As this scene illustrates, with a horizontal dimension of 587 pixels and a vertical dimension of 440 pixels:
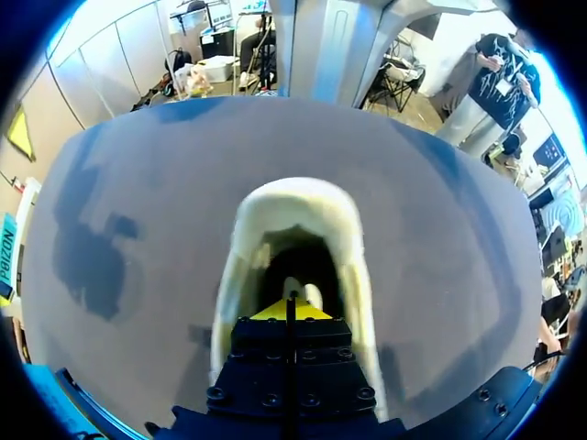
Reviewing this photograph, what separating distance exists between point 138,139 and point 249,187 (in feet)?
0.78

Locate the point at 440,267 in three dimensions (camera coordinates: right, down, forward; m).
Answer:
(0.176, 0.051, 0.177)

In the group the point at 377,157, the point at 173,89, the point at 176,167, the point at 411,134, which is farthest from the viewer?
the point at 173,89

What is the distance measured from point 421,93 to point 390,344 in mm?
3308

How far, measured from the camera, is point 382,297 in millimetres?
163

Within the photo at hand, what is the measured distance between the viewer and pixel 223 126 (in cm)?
23.3

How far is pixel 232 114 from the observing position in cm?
24.5

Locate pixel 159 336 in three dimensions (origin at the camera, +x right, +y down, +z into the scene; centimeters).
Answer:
(-13.1, 11.0, 13.3)

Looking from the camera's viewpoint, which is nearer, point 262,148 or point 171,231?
point 171,231

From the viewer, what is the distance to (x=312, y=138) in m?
0.23

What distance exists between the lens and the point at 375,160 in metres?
0.23

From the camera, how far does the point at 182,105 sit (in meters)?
0.26

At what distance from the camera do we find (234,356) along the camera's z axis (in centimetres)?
6.3

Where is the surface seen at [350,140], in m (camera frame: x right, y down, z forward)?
(0.079, -0.113, 0.236)

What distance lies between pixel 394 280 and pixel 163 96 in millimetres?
2567

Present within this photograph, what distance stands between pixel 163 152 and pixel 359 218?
26.7 centimetres

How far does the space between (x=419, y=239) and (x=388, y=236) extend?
45 mm

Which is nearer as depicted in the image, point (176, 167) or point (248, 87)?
point (176, 167)

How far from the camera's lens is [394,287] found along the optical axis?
6.58 inches

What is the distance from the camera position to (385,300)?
16.2 cm

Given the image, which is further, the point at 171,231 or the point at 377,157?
the point at 377,157

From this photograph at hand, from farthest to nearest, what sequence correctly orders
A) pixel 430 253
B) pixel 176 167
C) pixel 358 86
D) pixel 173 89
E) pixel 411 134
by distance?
pixel 173 89
pixel 358 86
pixel 411 134
pixel 176 167
pixel 430 253

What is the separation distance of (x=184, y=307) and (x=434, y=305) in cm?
25.9
